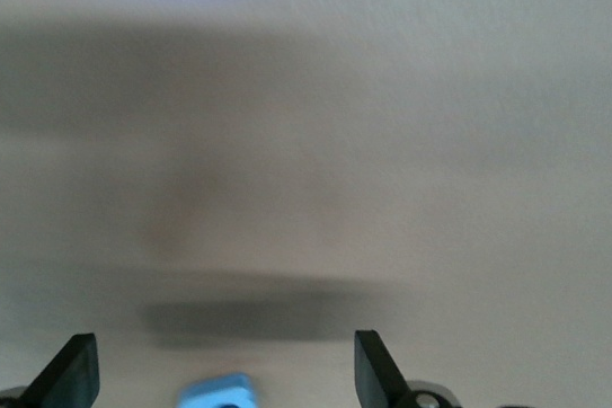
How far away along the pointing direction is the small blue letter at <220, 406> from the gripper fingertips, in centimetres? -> 1.3
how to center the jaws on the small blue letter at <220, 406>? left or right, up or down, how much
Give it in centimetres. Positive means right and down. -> [-0.4, +3.6]
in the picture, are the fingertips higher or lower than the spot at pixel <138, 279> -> lower
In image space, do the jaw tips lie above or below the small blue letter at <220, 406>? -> above
